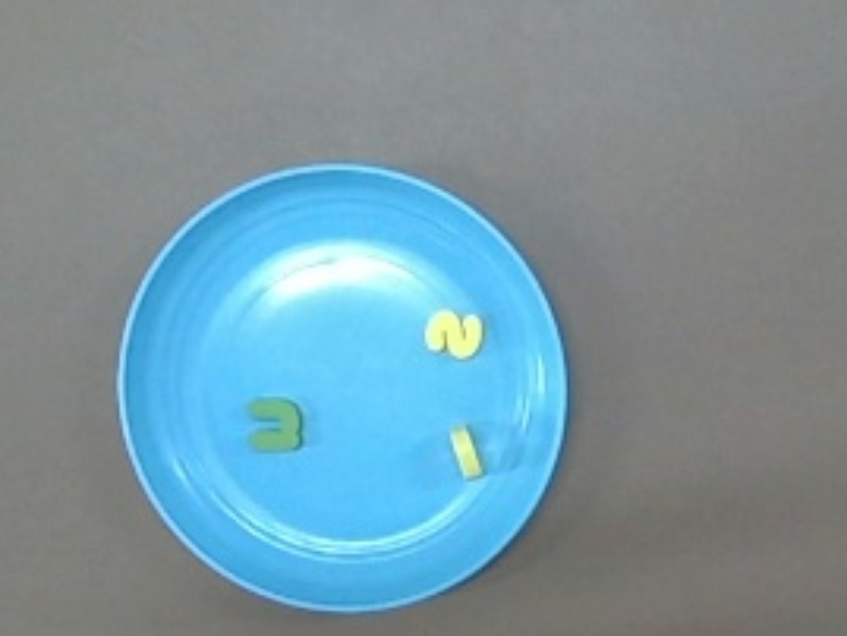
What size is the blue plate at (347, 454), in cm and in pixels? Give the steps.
Physical span ≈ 19.5 cm
Opposite edges: (343, 165), (343, 609)
Apparent span = 609 - 165 = 444 px
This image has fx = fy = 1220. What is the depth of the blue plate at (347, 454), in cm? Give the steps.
Distance from the camera = focal length * physical span / apparent span = 1220 * 19.5 / 444 = 53.6 cm
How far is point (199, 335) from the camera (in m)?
0.549
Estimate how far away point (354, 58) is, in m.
0.534
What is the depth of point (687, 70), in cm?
53.3
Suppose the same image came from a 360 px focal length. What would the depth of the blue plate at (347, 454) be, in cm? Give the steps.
Distance from the camera = focal length * physical span / apparent span = 360 * 19.5 / 444 = 15.8 cm
